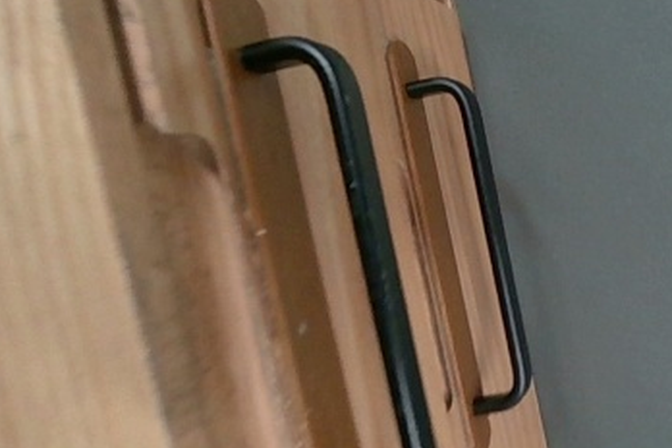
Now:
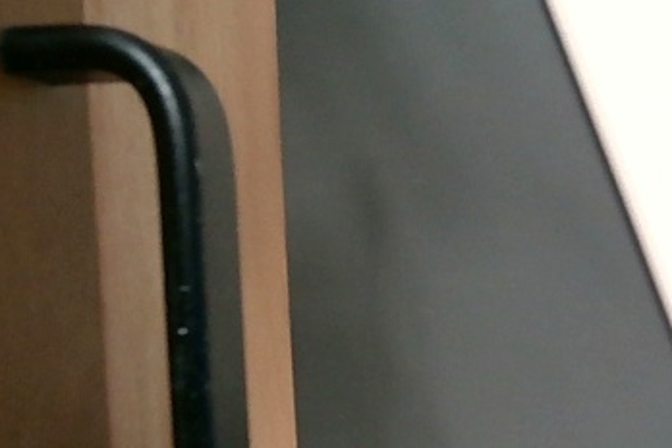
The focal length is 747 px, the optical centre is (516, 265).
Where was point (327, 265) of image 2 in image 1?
[538, 173]
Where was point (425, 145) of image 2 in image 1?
[606, 60]
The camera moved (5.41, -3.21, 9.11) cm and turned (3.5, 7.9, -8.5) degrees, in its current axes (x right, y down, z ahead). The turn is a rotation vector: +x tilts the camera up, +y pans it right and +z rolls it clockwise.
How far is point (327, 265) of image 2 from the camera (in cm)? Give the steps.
Match in image 1: (538, 173)
Lens distortion: small
Corrected for the turn = (538, 173) rotated by (-3.5, -7.9, 8.5) degrees = (445, 215)
Shift in x = 445 - 327 = 118 px
Pixels from centre = 445 - 516 = -71 px
Depth = (focal length * move right - pixels from centre * move ahead) / shift = (747 * 5.41 - (-71) * 9.11) / 118 = (4041.27 - (-646.81)) / 118 = 4688.08 / 118 = 39.7 cm
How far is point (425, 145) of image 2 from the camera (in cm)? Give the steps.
Match in image 1: (606, 60)
Lens distortion: small
Corrected for the turn = (606, 60) rotated by (-3.5, -7.9, 8.5) degrees = (528, 117)
Shift in x = 528 - 425 = 103 px
Pixels from centre = 528 - 516 = 12 px
Depth = (focal length * move right - pixels from centre * move ahead) / shift = (747 * 5.41 - 12 * 9.11) / 103 = (4041.27 - 109.32) / 103 = 3931.95 / 103 = 38.2 cm
